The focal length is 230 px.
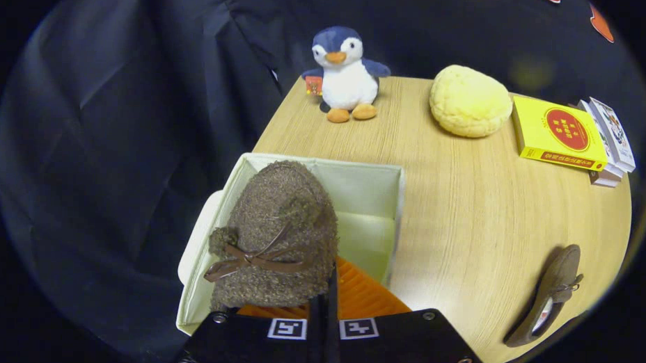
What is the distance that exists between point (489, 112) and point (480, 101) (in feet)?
0.089

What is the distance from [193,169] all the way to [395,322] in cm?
80.2

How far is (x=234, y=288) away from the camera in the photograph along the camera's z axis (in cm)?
9.5

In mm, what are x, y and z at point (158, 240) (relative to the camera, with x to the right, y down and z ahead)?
(-498, 216, 543)

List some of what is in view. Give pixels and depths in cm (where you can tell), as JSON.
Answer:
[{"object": "plush penguin", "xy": [347, 76], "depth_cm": 41.2}, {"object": "open pale storage box", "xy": [392, 213]}, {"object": "fuzzy brown shoe", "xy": [276, 232]}, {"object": "yellow round bun-like cushion", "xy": [471, 101], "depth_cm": 31.5}, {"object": "wooden table", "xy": [477, 219], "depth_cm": 31.4}]

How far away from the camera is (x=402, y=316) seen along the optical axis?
0.070 metres

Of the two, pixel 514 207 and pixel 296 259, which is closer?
pixel 296 259

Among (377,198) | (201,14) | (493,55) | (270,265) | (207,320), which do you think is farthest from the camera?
(201,14)

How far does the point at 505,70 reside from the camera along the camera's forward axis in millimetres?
410

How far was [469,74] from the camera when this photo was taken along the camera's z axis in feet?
1.080

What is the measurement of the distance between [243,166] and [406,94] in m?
0.441

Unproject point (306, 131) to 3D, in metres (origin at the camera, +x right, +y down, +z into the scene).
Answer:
(-0.038, -0.132, 0.511)

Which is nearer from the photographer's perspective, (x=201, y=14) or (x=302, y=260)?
(x=302, y=260)

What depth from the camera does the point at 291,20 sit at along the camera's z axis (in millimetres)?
605

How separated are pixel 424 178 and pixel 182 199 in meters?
0.705

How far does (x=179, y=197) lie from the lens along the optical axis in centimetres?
64.2

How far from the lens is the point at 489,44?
1.220ft

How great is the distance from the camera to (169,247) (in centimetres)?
57.7
